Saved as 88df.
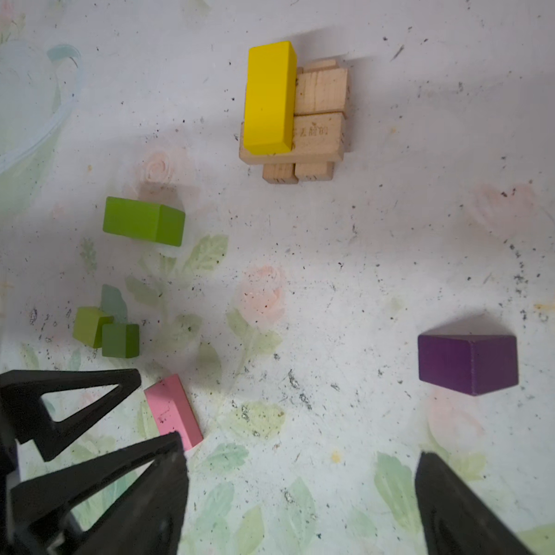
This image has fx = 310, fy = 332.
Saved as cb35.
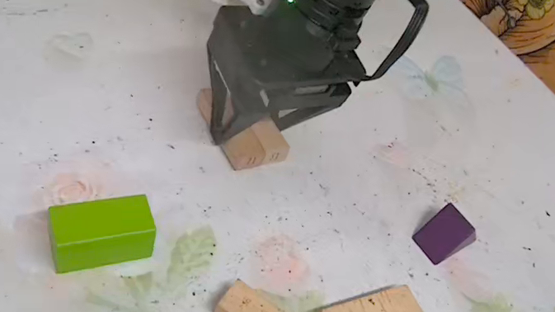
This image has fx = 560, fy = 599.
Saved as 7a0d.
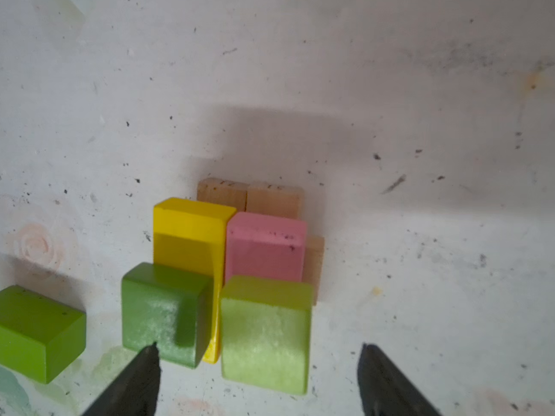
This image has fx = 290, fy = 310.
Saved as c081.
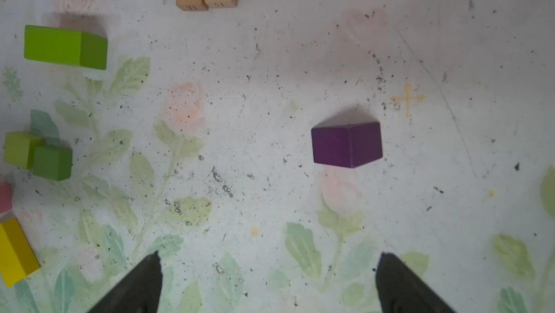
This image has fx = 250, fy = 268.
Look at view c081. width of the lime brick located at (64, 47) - 1.2 inches
